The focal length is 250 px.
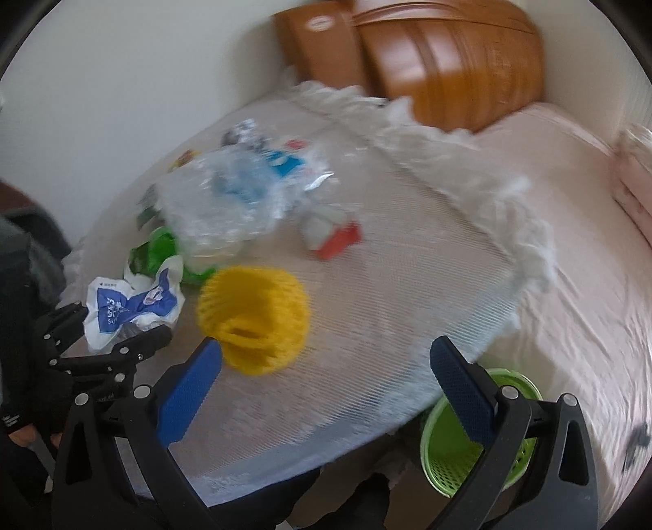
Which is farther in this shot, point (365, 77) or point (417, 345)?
point (365, 77)

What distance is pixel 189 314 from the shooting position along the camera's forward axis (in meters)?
0.22

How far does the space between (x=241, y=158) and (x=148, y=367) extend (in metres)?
0.23

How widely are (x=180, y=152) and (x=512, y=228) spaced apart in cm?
58.6

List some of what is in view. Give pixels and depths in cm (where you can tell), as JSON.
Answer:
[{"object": "green basket", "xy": [461, 449], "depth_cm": 46.1}, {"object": "yellow foam net", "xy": [253, 322]}]

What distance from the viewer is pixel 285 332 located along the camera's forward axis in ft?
0.52

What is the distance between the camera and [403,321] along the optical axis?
17.7 centimetres

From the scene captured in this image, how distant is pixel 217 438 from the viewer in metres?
0.16

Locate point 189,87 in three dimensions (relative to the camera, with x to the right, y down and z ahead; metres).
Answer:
(-0.290, -0.387, 0.376)

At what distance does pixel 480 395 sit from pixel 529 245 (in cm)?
17.9

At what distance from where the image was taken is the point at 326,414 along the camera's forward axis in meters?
0.16

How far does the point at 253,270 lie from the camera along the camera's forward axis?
0.18 metres

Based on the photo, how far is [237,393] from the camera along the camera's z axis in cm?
17.6

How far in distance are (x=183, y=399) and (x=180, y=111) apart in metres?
0.58

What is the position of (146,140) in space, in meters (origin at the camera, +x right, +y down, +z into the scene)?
(-0.398, -0.286, 0.402)

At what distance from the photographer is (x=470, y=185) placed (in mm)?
211

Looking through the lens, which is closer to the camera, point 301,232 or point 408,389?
point 408,389

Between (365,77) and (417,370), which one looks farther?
(365,77)
